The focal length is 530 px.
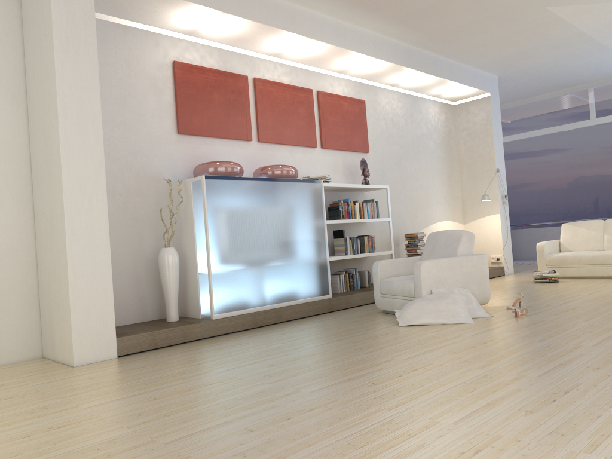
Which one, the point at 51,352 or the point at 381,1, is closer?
the point at 51,352

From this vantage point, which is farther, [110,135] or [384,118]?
[384,118]

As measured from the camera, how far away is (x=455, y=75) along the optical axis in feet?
28.0

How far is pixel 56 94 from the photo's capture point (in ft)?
13.8

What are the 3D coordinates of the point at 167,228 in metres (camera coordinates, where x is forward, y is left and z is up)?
(5.23, 1.37, 0.01)

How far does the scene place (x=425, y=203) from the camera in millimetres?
8982

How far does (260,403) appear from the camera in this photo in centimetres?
282

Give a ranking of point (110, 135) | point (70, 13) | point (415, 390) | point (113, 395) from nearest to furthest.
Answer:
point (415, 390) < point (113, 395) < point (70, 13) < point (110, 135)

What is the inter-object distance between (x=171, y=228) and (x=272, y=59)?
2.65m

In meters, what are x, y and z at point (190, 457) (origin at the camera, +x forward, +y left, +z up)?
(2.16, 0.47, -0.93)

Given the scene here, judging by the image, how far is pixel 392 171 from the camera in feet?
27.5

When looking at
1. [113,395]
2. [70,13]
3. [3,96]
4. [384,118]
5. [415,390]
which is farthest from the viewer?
[384,118]

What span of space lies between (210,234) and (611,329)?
3.51 metres

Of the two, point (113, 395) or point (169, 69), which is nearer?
point (113, 395)

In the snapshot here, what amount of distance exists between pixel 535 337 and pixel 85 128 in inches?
154

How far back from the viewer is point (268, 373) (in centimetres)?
348

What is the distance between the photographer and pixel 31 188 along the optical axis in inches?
184

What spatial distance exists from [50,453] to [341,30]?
578cm

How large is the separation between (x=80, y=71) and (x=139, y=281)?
81.4 inches

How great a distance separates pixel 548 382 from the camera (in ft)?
9.25

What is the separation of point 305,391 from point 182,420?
0.70 meters

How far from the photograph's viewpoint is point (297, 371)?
11.4 ft

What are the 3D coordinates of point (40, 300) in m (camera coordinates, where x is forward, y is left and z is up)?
(4.64, 2.32, -0.62)
